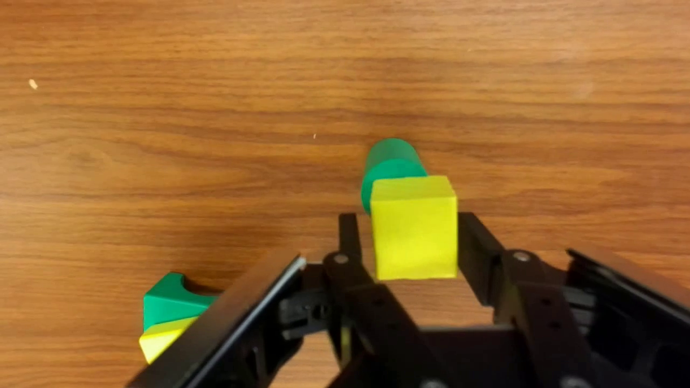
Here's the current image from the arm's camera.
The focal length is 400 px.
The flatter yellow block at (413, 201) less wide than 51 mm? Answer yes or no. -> yes
